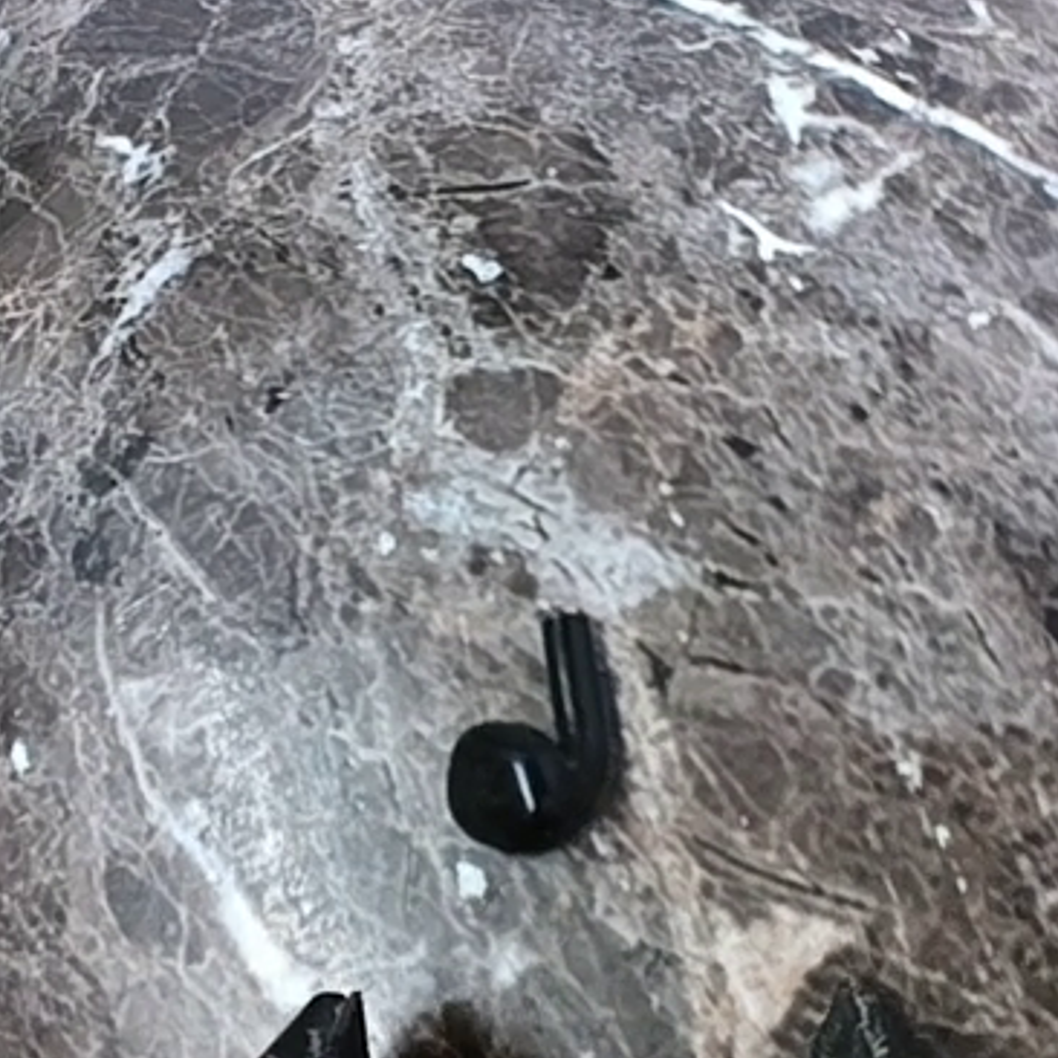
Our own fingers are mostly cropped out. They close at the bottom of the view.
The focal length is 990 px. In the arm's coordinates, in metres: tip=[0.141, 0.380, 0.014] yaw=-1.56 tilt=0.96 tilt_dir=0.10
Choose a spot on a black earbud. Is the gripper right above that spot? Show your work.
Black earbud: at (524, 790)
Where the gripper would land: (603, 1043)
Offset right in the picture ≈ -0.008 m
Offset up in the picture ≈ 0.027 m
Picture right, in the arm's axes = (cos(yaw), sin(yaw)) = (cos(-1.56), sin(-1.56)) = (0.011, -1.000)
Picture up, in the arm's axes = (-sin(yaw), cos(yaw)) = (1.000, 0.011)
Move = offset right × picture right + offset up × picture up = -0.008 × (0.011, -1.000) + 0.027 × (1.000, 0.011) = (0.027, 0.008) m
Goal = tip + move = (0.141, 0.380) + (0.027, 0.008) = (0.168, 0.388) m
Length of the move = √(0.027² + 0.008²) = 0.028 m
Lined up (within 0.02 m)? 0.028 ≥ 0.02, so no
